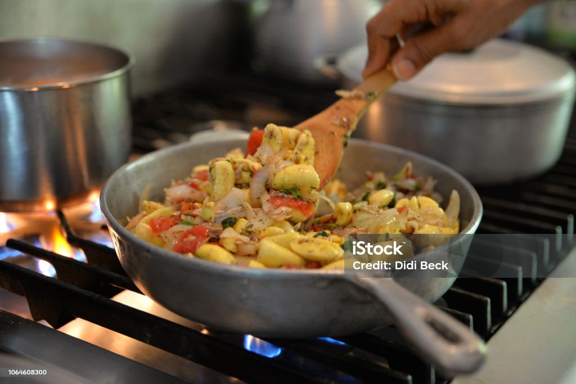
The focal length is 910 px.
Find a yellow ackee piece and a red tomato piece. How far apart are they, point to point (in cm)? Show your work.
Yellow ackee piece: at (316, 249), depth ≈ 60.2 cm
Red tomato piece: at (293, 204), depth ≈ 65.7 cm
Gap across the image ≈ 3.3 cm
Depth gap = 65.7 - 60.2 = 5.5 cm
Straight-line distance = √(gap across the image² + depth gap²) = √(3.3² + 5.5²) = 6.4 cm
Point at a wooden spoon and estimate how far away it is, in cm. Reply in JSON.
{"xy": [342, 122], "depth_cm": 75.3}
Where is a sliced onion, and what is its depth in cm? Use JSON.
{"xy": [258, 185], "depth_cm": 68.0}
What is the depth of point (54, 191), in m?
0.771
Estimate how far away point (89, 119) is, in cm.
77.2
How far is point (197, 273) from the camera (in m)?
0.567
